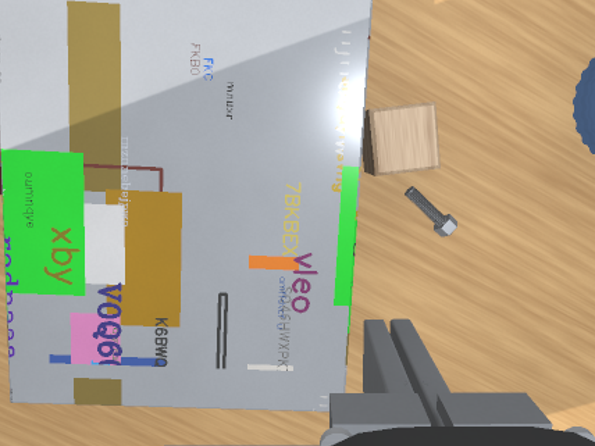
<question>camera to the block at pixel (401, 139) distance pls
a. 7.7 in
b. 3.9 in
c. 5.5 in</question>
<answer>c.</answer>
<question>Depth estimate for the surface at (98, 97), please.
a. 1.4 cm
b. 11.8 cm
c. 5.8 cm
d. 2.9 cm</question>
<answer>b.</answer>
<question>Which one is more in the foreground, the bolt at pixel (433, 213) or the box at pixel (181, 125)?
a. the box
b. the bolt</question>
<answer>a.</answer>
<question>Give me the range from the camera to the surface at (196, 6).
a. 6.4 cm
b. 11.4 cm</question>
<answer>b.</answer>
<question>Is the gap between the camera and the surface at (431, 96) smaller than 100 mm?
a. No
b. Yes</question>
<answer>a.</answer>
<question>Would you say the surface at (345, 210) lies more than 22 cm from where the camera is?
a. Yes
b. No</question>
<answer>b.</answer>
